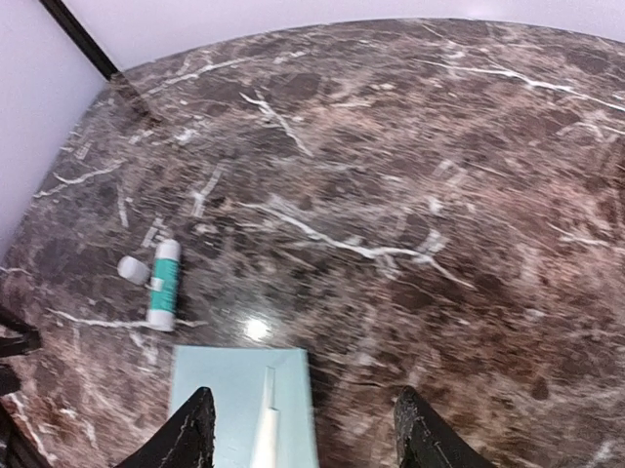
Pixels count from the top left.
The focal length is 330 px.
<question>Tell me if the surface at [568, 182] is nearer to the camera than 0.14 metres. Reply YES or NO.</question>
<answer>NO</answer>
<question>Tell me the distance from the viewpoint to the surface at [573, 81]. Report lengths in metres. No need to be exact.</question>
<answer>0.27 metres or so.</answer>
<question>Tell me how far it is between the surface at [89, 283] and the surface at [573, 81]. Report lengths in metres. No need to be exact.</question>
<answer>About 0.63 metres apart.</answer>
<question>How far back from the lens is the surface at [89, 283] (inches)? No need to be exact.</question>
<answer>That's 14 inches.</answer>
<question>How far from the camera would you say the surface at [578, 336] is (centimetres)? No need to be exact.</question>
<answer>Looks like 18 centimetres.</answer>
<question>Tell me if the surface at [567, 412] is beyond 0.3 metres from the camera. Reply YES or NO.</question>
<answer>NO</answer>
